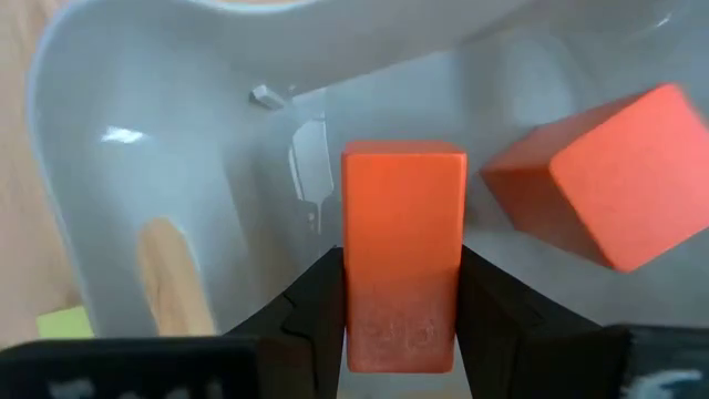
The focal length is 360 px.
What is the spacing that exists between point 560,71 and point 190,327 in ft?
0.60

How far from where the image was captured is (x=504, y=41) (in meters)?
0.14

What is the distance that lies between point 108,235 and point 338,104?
94 mm

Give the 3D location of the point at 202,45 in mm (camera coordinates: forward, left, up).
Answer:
(86, 39, 37)

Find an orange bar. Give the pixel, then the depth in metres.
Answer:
(401, 250), 0.087 metres

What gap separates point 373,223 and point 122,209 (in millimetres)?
55

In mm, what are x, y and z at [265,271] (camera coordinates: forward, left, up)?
(137, 37, -27)

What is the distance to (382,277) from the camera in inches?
3.47

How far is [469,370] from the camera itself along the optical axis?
82mm

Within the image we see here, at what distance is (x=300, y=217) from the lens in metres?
0.15

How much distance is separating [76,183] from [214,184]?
0.05 meters

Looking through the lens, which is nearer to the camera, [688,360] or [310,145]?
[688,360]

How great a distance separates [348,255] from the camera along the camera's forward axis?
0.289ft

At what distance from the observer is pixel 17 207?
16.0 cm

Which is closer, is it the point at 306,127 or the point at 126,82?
the point at 126,82

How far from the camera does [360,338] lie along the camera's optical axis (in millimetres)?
92

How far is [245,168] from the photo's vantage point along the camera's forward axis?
131 millimetres

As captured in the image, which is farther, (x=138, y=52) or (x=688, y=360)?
(x=138, y=52)
